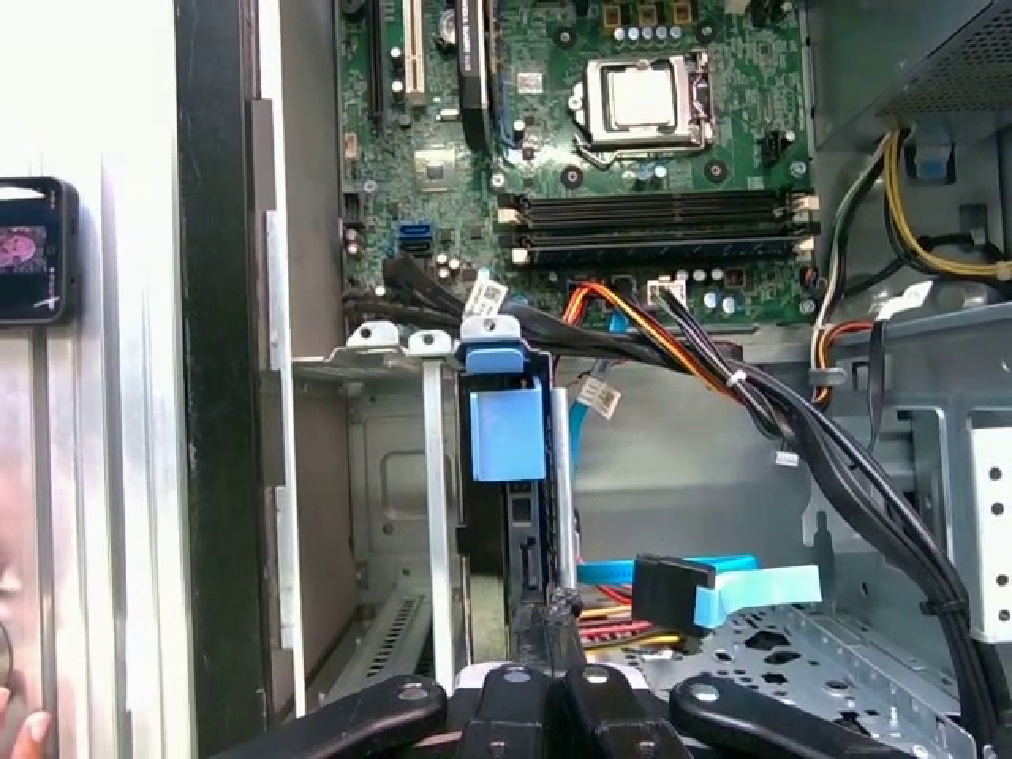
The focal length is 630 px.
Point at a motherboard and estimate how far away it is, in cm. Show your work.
Position in the image: (539, 146)
Edge pixels: (342, 164), (810, 164)
Size in the image = 810 - 342 = 468 px
Actual size ≈ 24.4 cm
Depth = focal length * actual size / size in the image = 630 * 24.4 / 468 = 32.8 cm
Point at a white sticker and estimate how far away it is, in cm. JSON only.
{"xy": [598, 394], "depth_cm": 28.8}
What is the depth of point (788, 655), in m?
0.270
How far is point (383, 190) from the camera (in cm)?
32.5
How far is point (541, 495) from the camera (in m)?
0.187
